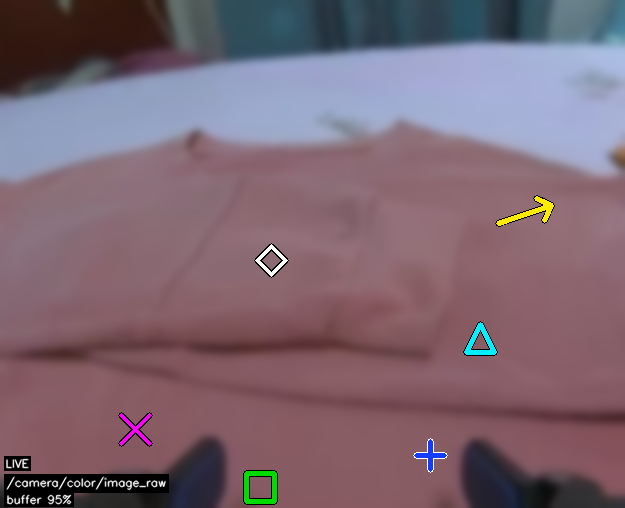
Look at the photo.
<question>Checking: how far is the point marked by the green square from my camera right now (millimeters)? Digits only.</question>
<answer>197</answer>
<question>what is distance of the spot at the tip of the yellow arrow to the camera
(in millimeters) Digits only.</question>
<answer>308</answer>
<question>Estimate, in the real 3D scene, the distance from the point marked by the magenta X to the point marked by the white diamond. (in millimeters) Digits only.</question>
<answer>117</answer>
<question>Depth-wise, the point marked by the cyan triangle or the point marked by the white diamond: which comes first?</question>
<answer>point marked by the cyan triangle</answer>
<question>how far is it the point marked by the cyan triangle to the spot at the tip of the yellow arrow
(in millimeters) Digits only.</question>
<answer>117</answer>
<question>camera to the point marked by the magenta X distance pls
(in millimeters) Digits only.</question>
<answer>227</answer>
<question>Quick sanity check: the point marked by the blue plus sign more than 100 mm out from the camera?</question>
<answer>Yes.</answer>
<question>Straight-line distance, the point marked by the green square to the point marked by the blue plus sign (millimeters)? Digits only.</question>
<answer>65</answer>
